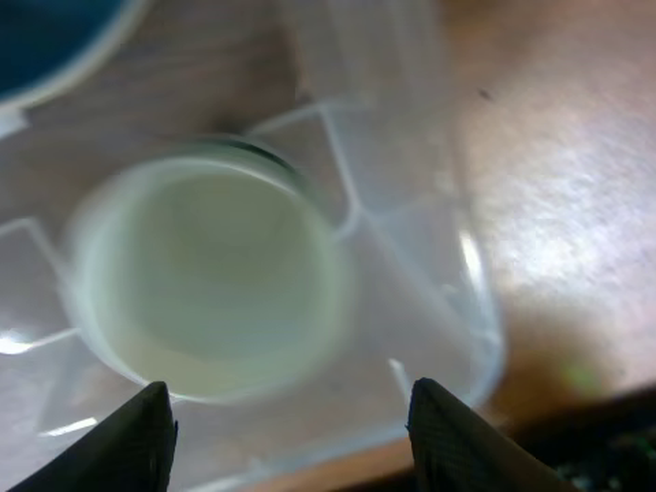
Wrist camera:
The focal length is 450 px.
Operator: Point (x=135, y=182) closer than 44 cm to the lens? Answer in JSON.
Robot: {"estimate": true}
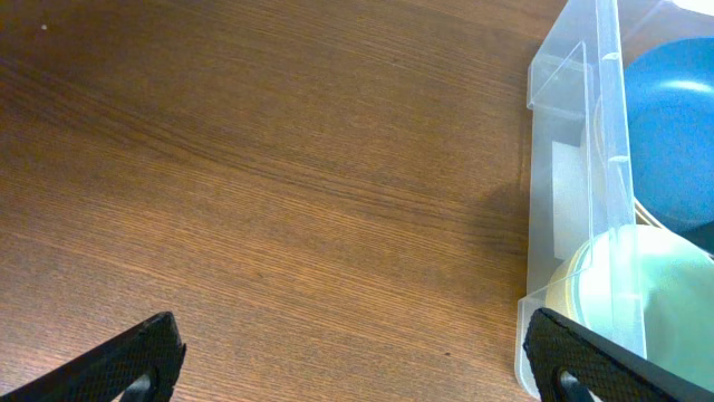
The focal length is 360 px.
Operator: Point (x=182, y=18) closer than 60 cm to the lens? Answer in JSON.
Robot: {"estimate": true}
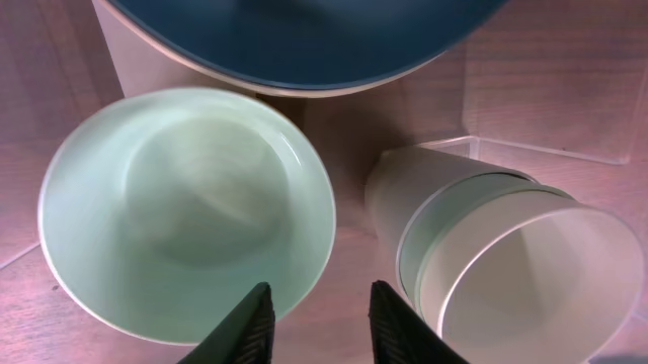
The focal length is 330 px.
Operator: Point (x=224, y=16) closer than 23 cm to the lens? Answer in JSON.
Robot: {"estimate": true}
